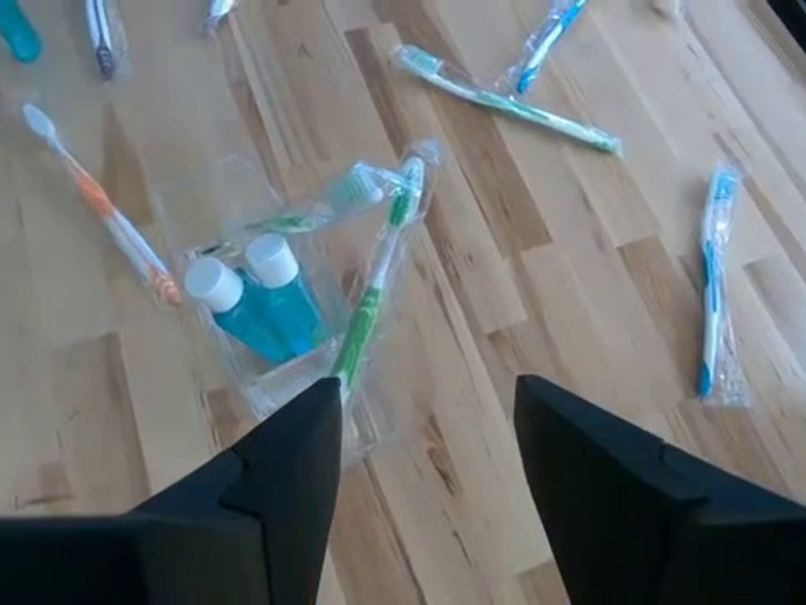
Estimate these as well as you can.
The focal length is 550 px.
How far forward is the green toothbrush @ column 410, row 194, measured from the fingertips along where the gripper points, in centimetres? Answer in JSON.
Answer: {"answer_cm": 12.7}
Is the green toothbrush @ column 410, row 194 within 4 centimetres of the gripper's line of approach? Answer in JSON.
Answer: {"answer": true}
